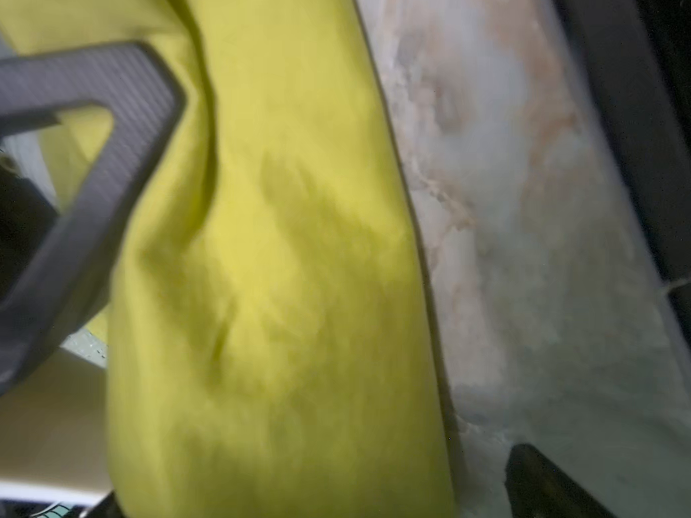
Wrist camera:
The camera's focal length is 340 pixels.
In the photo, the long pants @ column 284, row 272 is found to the left of the gripper.
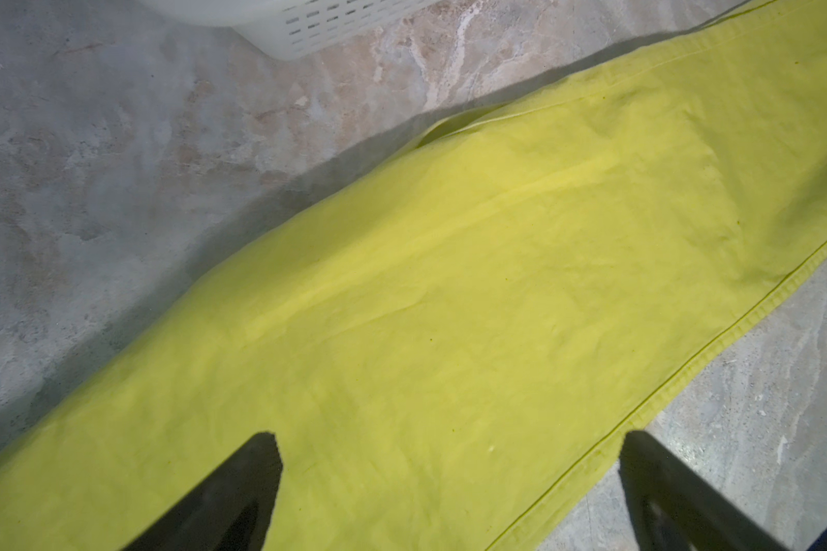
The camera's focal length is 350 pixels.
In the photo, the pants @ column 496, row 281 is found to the right of the gripper.
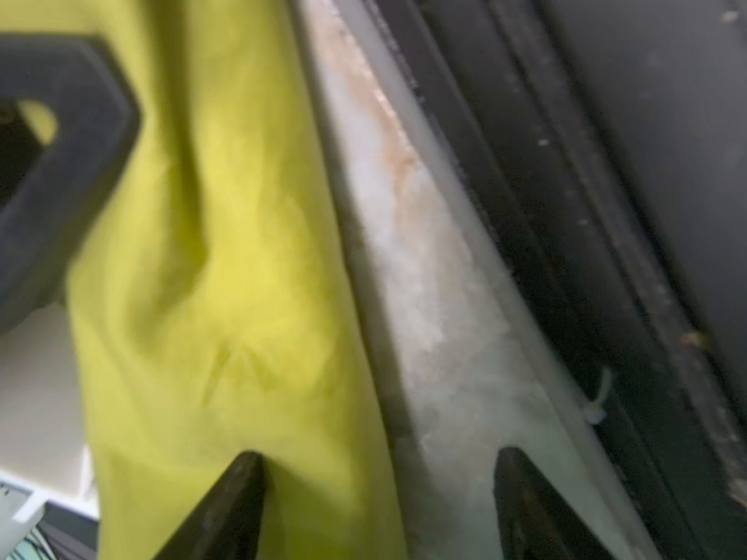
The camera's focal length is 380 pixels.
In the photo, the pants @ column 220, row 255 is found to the left of the gripper.
